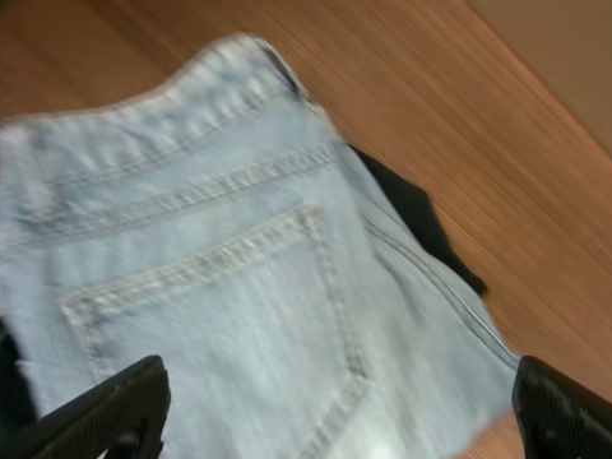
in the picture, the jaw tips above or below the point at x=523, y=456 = Above.
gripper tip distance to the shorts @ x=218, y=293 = 20.0 centimetres.
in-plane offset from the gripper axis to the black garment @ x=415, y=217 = 5.7 centimetres right / 6.7 centimetres down.
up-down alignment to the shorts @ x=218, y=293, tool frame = 8.8 centimetres down.
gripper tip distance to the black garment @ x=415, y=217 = 25.4 centimetres.
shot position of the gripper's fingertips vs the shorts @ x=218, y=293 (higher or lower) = Lower.
